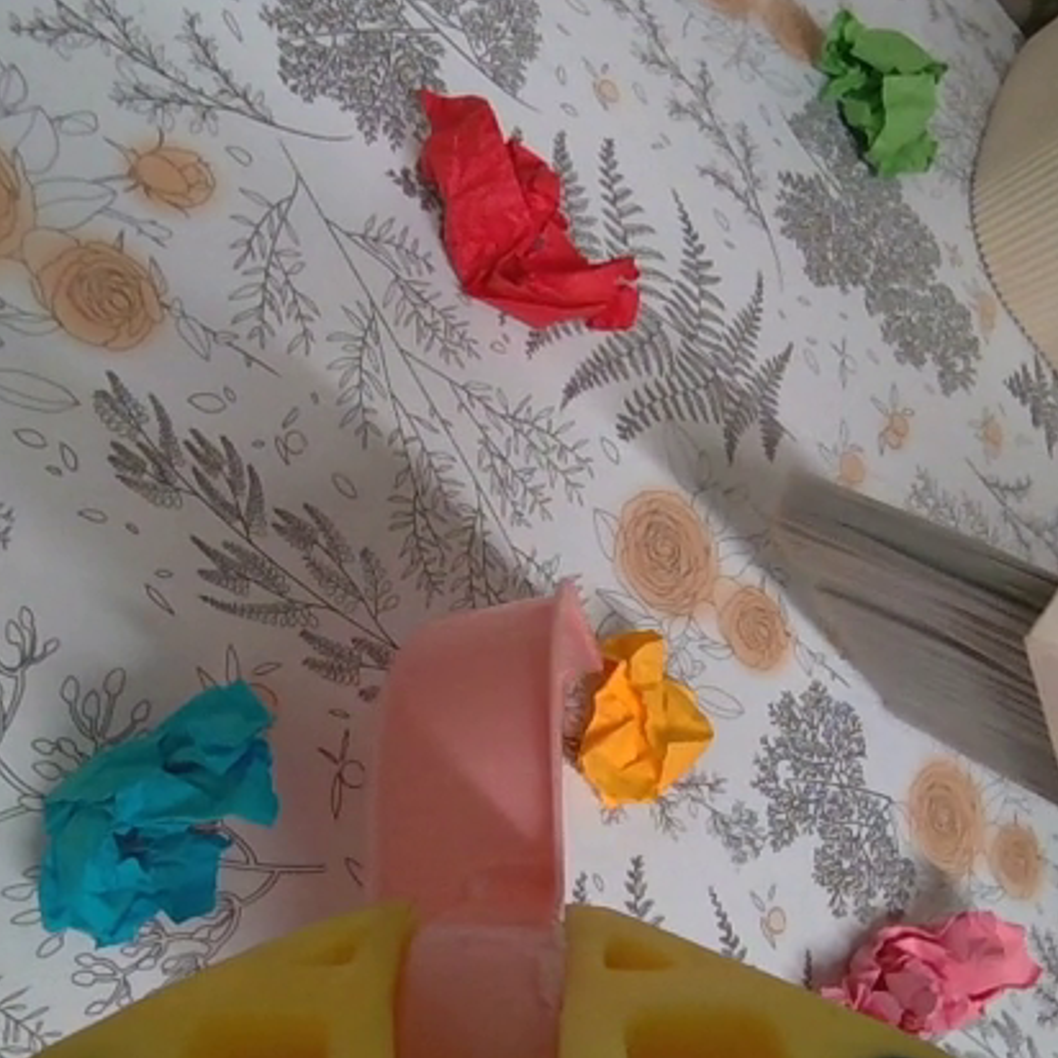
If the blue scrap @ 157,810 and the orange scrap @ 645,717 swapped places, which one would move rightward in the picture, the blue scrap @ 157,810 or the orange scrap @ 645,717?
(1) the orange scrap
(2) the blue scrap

2

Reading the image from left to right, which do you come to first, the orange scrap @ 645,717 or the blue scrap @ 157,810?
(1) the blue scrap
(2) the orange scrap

1

